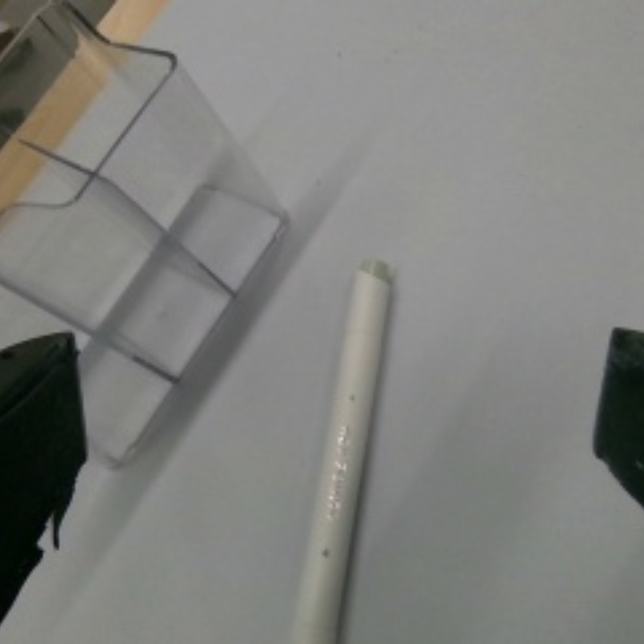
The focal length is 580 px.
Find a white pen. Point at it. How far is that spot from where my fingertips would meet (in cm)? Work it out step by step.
Where the fingertips would meet: pixel (332, 355), depth: about 11.2 cm
White pen: pixel (344, 444), depth: about 18.7 cm
Ahead = object depth - fingertip depth = 18.7 - 11.2 = 7.5 cm
Right of the fingertips: about 1.1 cm
Down from the fingertips: about 3.3 cm
Distance = sqrt(ahead^2 + right^2 + down^2) = sqrt(7.5^2 + 1.1^2 + 3.3^2) = 8.3 cm
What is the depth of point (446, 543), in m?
0.17
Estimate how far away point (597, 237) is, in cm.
18.6
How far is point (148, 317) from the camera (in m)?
0.25
